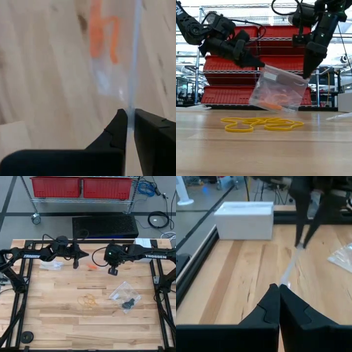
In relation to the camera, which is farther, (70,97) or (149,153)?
(70,97)

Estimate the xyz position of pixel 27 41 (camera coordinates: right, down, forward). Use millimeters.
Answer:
(-76, -59, 216)

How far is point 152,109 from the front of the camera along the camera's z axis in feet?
0.662

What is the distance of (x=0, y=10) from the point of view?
222 millimetres

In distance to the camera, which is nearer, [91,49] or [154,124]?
[154,124]

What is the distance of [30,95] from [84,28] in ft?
0.370

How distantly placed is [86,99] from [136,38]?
0.108 meters

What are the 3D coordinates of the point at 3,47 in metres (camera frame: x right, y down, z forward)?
(-0.104, -0.051, 0.215)

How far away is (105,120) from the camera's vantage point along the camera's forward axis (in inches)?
7.96

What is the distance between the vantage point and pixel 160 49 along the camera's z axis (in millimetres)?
210

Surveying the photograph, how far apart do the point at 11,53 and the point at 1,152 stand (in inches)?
4.73

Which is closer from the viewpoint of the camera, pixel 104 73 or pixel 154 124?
pixel 154 124

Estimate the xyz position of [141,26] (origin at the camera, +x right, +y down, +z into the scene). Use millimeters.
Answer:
(76, -87, 215)

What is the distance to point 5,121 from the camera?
0.671 ft

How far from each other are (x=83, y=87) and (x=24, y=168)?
171mm

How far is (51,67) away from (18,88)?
0.046 metres

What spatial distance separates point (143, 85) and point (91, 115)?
7.9 centimetres

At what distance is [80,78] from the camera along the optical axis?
20.9 centimetres

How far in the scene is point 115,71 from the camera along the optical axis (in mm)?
209

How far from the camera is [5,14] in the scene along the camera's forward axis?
221 mm

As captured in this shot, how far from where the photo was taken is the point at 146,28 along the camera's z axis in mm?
214
